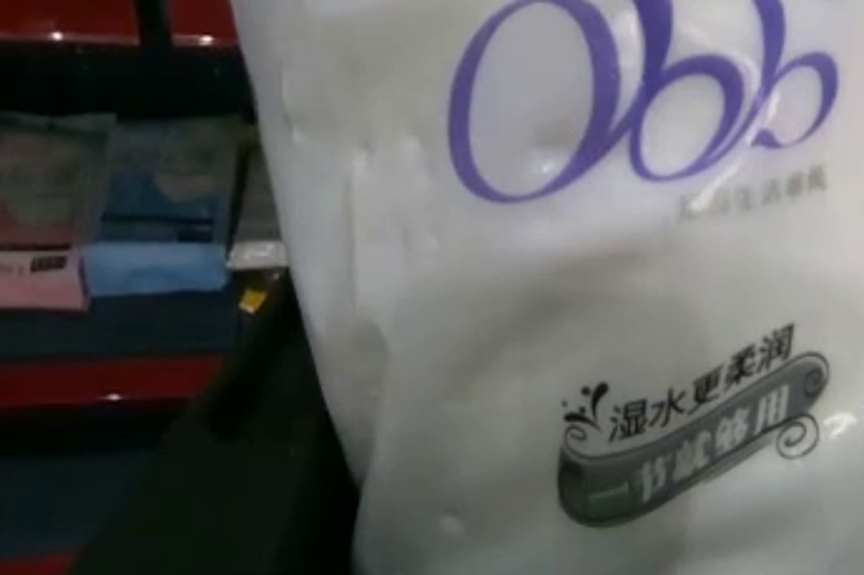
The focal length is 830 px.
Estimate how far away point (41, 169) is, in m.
0.748
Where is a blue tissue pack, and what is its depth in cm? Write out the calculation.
Location: (154, 252)
Opposite edges: (105, 201), (227, 213)
Size in the image = sqrt((227 - 105)**2 + (213 - 201)**2) = 123 px
True size ~ 10.4 cm
Distance = focal length * true size / size in the image = 830 * 10.4 / 123 = 70.2 cm
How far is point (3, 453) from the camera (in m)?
0.981
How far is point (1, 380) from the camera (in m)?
0.689
